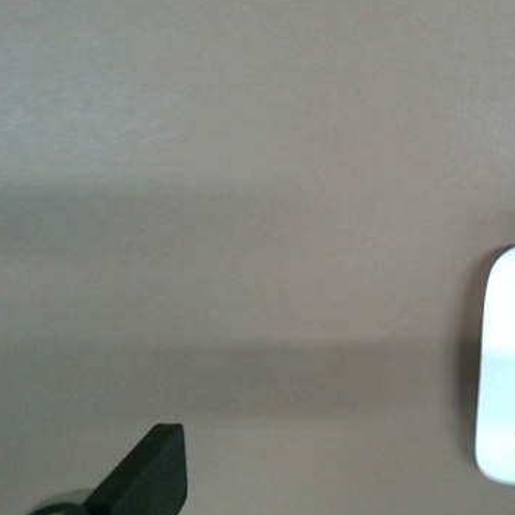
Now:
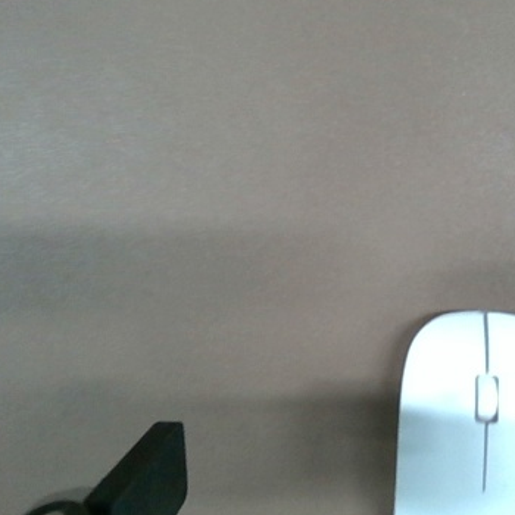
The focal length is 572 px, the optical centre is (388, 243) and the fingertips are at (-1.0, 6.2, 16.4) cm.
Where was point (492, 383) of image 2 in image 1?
out of view
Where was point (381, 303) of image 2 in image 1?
[463, 240]
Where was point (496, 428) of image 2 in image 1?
out of view
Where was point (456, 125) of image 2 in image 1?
out of view
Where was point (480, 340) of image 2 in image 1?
out of view
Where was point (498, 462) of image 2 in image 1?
out of view
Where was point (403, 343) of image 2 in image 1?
[483, 271]
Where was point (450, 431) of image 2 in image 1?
out of view
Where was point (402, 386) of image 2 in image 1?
[484, 305]
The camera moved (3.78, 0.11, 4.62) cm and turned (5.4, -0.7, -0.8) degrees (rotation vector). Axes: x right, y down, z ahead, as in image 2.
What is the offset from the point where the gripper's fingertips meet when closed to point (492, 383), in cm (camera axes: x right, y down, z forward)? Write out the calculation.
Match in image 1: out of view, so can't triangulate
Depth ≈ 18.3 cm
Right of the camera = (x - centre x) × depth / focal length = (492 - 388) × 18.3 / 572 = 3.3 cm
Down from the camera = (y - centre y) × depth / focal length = (383 - 243) × 18.3 / 572 = 4.5 cm
From the fingertips = (right, down, depth) - fingertips = (3.3, 4.5, 18.3) - (-1.0, 6.2, 16.4) = (4.3, -1.7, 1.9) cm
Would the fingertips close on that exact spot? no
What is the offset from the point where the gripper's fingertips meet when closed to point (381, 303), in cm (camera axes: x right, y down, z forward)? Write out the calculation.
Match in image 1: (463, 240)
Lens distortion: small
Corrected for the turn = (463, 240) rotated by (-5.4, 0.7, 0.8) degrees = (470, 295)
Disparity in x = 470 - 381 = 89 px
Pixels from centre = 470 - 388 = 82 px
Depth = (focal length × move right - pixels from centre × move ahead) / disparity = (572 × 3.78 - 82 × 4.62) / 89 = (2162.16 - 378.84) / 89 = 1783.32 / 89 = 20.0 cm
Right of the camera = (x - centre x) × depth / focal length = (381 - 388) × 20.0 / 572 = -0.2 cm
Down from the camera = (y - centre y) × depth / focal length = (303 - 243) × 20.0 / 572 = 2.1 cm
From the fingertips = (right, down, depth) - fingertips = (-0.2, 2.1, 20.0) - (-1.0, 6.2, 16.4) = (0.8, -4.1, 3.6) cm
Would the fingertips close on that exact spot? no
